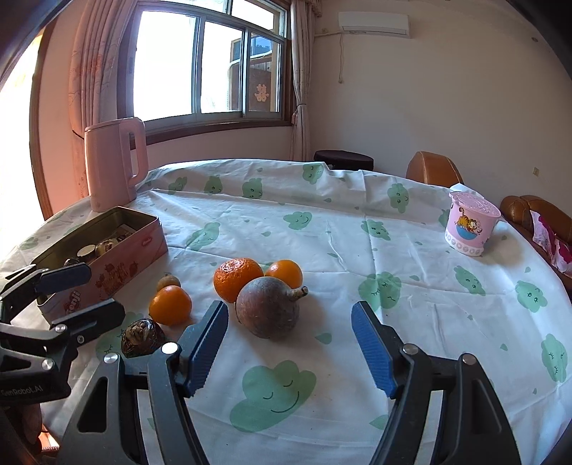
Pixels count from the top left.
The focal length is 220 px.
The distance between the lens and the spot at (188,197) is 0.415 metres.
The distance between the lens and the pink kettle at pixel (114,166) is 0.362 metres.
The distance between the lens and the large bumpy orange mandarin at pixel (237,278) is 0.180 metres.
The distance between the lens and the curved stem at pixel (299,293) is 0.147 metres.
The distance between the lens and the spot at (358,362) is 0.146 metres.
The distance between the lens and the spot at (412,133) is 1.825 metres.
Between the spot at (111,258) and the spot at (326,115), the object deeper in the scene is the spot at (326,115).
